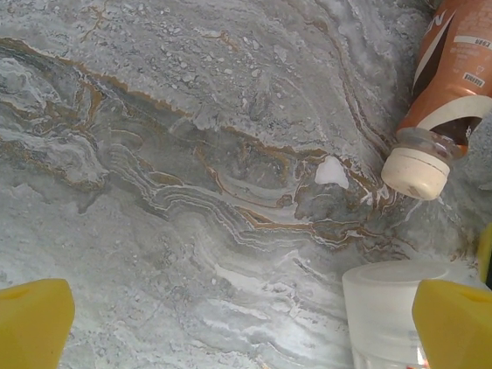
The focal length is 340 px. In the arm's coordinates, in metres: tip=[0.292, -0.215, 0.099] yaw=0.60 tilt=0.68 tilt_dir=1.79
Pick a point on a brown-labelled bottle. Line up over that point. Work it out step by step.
Brown-labelled bottle: pixel (464, 47)
Where the gripper would land: (195, 267)
Offset right in the image ≈ 0.133 m
Offset up in the image ≈ 0.114 m
Image right, in the arm's axes = (cos(yaw), sin(yaw)) = (cos(0.60), sin(0.60)) = (0.825, 0.565)
Image up, in the arm's axes = (-sin(yaw), cos(yaw)) = (-0.565, 0.825)
Move = offset right × image right + offset up × image up = 0.133 × (0.825, 0.565) + 0.114 × (-0.565, 0.825) = (0.045, 0.169) m
Goal = tip + move = (0.292, -0.215) + (0.045, 0.169) = (0.337, -0.046) m
Length of the move = √(0.045² + 0.169²) = 0.175 m
Lined up to begin with (within 0.02 m)? 0.175 ≥ 0.02, so no
